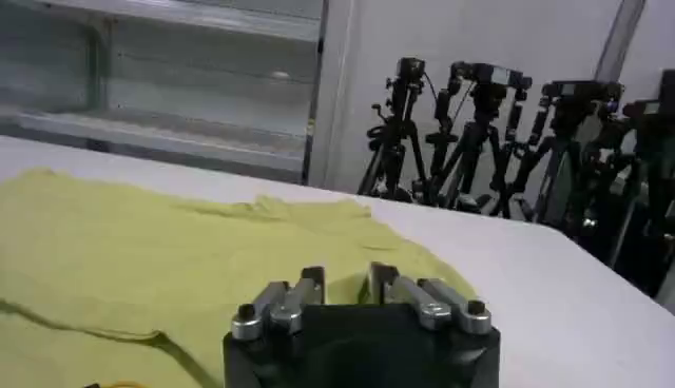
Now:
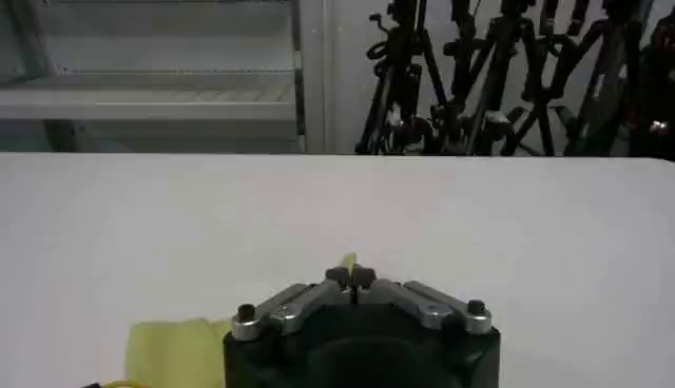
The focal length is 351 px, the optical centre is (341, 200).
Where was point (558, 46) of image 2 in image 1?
[520, 151]
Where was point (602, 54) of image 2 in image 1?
[551, 162]
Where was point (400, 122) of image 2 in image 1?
[385, 189]
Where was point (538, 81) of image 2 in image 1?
[502, 176]
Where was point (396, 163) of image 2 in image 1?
[365, 200]
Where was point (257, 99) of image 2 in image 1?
[273, 152]
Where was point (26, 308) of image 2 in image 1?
[138, 225]
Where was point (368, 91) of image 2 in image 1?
[363, 162]
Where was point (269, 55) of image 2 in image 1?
[288, 121]
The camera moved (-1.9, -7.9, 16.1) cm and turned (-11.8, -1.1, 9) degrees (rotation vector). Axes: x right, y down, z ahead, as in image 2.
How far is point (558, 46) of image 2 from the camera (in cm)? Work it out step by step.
In image 1: (520, 151)
Lens distortion: small
Without the rotation = (520, 151) rotated by (11.8, 1.1, -9) degrees = (523, 43)
Shift in x = 523 - 558 = -35 px
Pixels from centre = 523 - 341 = 182 px
Depth = (focal length · move right - pixels from centre · move ahead) / shift = (351 · (-1.9) - 182 · 16.1) / (-35) = (-666.9 - 2930.2) / (-35) = -3597.1 / (-35) = 102.8 cm
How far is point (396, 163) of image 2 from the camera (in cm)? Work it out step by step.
In image 1: (365, 200)
Lens distortion: small
Without the rotation = (365, 200) rotated by (11.8, 1.1, -9) degrees = (366, 122)
Shift in y = 122 - 163 = -41 px
Pixels from centre = 122 - 200 = -78 px
Depth = (focal length · move down - pixels from centre · move ahead) / shift = (351 · (-7.9) - (-78) · 16.1) / (-41) = (-2772.9 - (-1255.8)) / (-41) = -1517.1 / (-41) = 37.0 cm
